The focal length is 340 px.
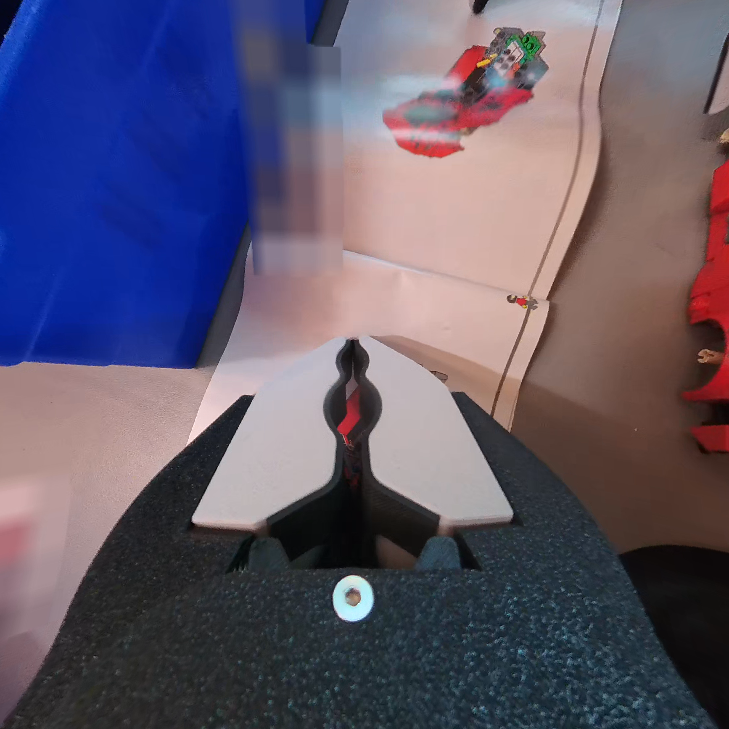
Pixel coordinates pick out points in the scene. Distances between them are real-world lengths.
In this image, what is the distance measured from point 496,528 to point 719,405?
0.388ft

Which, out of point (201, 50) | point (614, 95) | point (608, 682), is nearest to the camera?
point (608, 682)

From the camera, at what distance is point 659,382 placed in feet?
0.442

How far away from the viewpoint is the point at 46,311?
0.078m

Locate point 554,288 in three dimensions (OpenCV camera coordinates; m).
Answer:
(0.078, -0.032, 0.144)

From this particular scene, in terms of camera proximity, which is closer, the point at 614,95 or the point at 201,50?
the point at 201,50

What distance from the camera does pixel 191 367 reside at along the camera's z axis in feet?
0.494

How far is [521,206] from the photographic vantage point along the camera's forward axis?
0.491 feet

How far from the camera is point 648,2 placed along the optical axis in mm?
158

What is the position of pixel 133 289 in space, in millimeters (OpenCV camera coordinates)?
(-73, -24, 104)

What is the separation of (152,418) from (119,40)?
0.133 metres

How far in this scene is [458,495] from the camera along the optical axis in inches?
2.73

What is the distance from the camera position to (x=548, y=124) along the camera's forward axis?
0.154 m

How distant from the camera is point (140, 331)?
0.112 meters

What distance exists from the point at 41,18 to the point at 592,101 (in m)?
0.193

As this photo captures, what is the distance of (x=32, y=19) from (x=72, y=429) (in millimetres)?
156

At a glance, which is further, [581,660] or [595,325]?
[595,325]

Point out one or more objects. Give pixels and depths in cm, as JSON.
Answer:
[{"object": "open booklet", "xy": [452, 204], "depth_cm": 15.3}, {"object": "grey table", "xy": [632, 352], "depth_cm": 13.7}]
